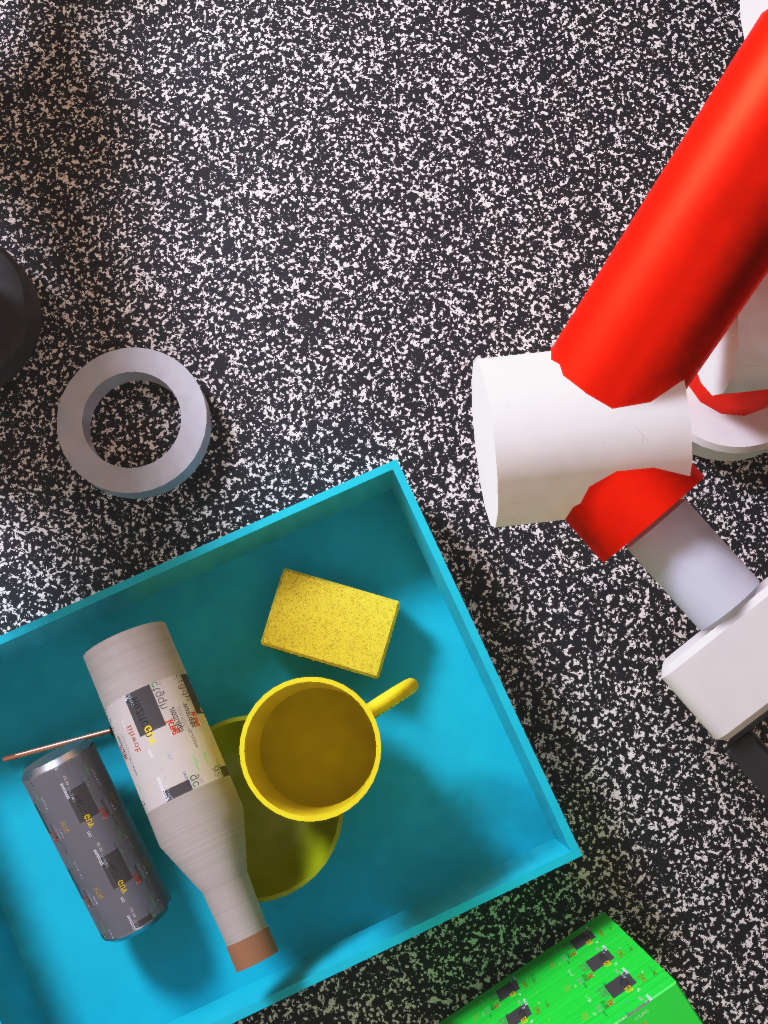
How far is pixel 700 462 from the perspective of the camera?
0.867m

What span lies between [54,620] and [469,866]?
348 mm

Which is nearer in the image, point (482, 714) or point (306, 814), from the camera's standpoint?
point (306, 814)

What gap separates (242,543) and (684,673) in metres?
0.329

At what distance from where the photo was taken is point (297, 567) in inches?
33.48

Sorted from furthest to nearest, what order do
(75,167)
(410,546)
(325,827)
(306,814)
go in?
(75,167)
(410,546)
(325,827)
(306,814)

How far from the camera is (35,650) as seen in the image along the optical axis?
840mm

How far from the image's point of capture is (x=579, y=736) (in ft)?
2.728

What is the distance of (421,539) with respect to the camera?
2.660 feet

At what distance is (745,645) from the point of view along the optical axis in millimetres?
636

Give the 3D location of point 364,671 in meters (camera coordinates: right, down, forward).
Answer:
(-0.014, 0.116, 0.803)

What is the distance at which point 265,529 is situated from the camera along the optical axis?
79.5 cm

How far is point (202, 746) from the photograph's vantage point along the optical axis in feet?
2.415

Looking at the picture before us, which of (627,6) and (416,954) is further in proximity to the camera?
(627,6)

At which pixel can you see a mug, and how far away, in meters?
[314,746], 0.779 meters

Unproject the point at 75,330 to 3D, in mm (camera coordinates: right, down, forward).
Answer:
(-247, -145, 886)

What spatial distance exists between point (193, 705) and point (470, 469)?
282 millimetres

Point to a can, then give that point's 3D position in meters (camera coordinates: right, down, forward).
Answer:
(97, 840), at (-0.195, 0.223, 0.753)

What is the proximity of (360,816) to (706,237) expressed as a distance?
0.476m
